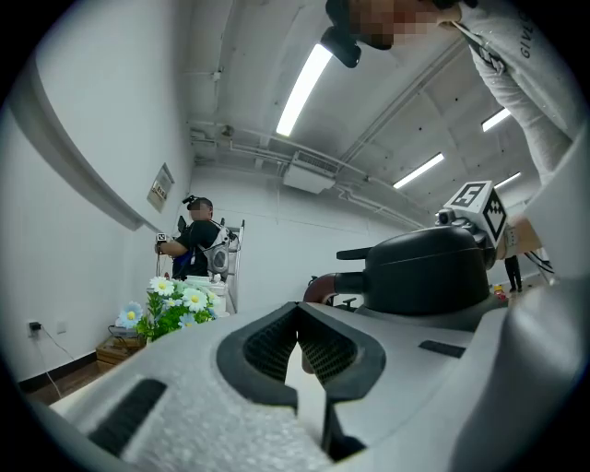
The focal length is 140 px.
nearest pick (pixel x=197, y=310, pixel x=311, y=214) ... Pixel x=197, y=310.
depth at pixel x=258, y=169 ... 2.8 m.
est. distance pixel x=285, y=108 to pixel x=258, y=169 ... 1.5 m.
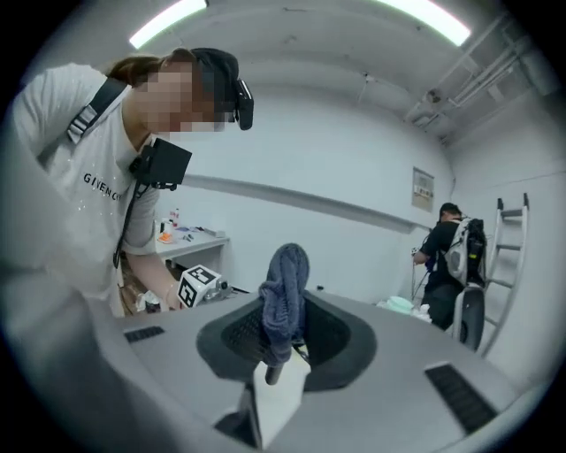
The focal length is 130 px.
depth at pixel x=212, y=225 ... 1.6 m.
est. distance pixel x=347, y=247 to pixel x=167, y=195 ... 2.6 m.
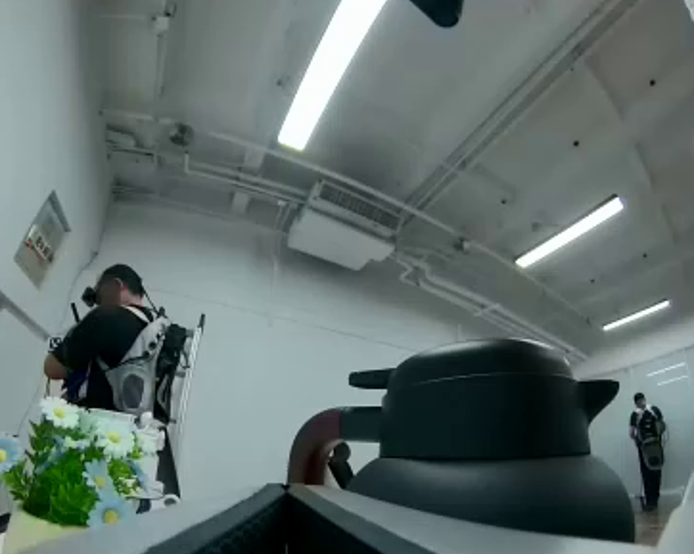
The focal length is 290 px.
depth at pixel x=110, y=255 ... 2.2 m.
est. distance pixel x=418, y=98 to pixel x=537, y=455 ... 2.7 m.
